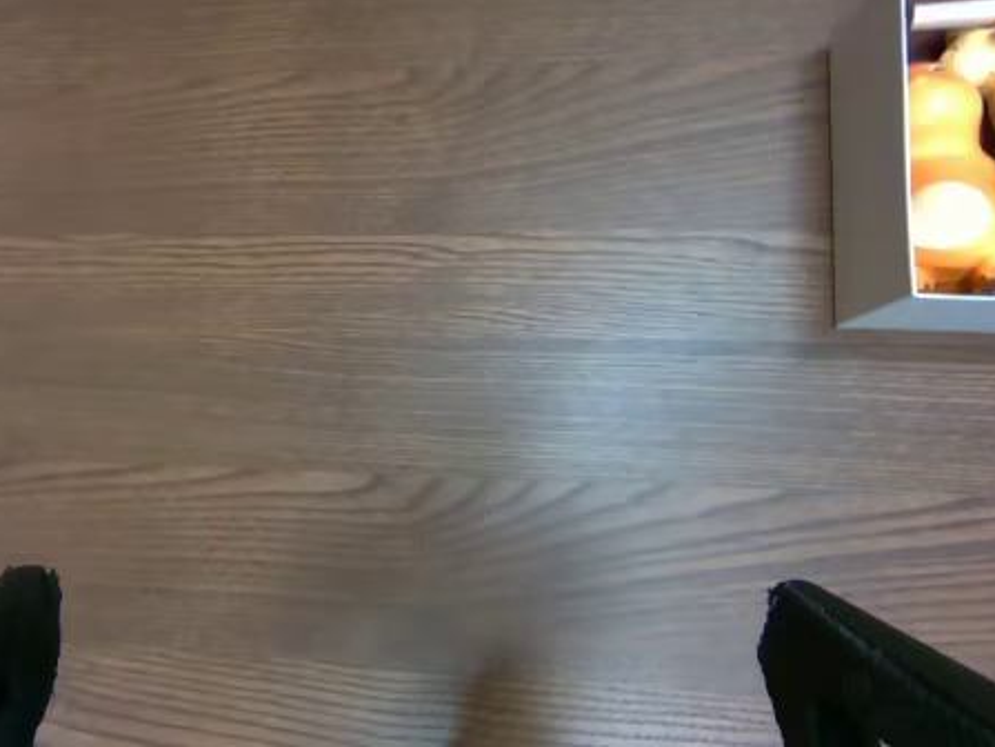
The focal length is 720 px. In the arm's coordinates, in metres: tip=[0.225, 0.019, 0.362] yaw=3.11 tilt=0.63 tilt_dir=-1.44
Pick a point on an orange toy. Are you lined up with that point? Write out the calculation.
Orange toy: at (969, 205)
Where the gripper would land if lowered vertically: (483, 495)
Gap right in the picture: about 0.262 m
Gap up in the picture: about 0.157 m
Picture right, in the arm's axes = (cos(yaw), sin(yaw)) = (cos(3.11), sin(3.11)) = (-1.000, 0.032)
Picture up, in the arm's axes = (-sin(yaw), cos(yaw)) = (-0.032, -1.000)
Move = gap right * picture right + gap up * picture up = 0.262 * (-1.000, 0.032) + 0.157 * (-0.032, -1.000) = (-0.267, -0.149) m
Target = tip + move = (0.225, 0.019) + (-0.267, -0.149) = (-0.042, -0.130) m
Distance to move = sqrt((-0.267)^2 + (-0.149)^2) = 0.306 m
Lined up (within 0.02 m)? 0.306 >= 0.02, so no
